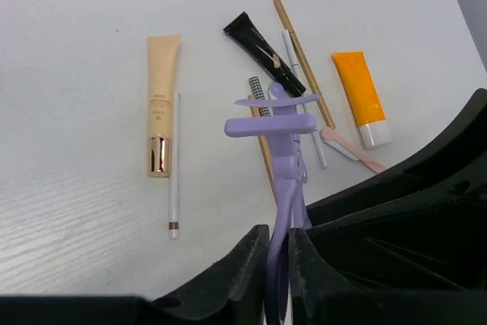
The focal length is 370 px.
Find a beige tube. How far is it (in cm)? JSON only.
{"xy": [163, 46], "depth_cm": 31.3}
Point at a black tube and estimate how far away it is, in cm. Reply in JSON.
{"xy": [241, 29], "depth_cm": 35.2}
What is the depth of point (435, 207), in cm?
14.9
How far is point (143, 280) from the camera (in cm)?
28.3
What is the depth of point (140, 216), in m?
0.29
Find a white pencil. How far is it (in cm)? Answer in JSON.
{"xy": [175, 177], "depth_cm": 30.6}
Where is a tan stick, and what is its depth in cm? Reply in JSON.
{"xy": [279, 4], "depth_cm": 39.0}
